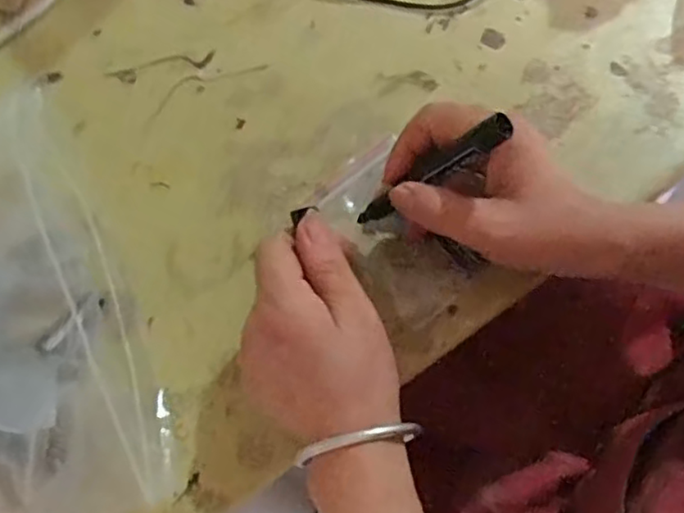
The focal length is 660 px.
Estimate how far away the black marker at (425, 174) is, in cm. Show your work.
Edges: (357, 217), (512, 124)
Real size across the line of sight ≈ 10.1 cm
Size in pixels = √((512 − 357)² + (217 − 124)²) = 181 px
Depth = focal length × real size ÷ size in pixels = 660 × 10.1 ÷ 181 = 36.8 cm
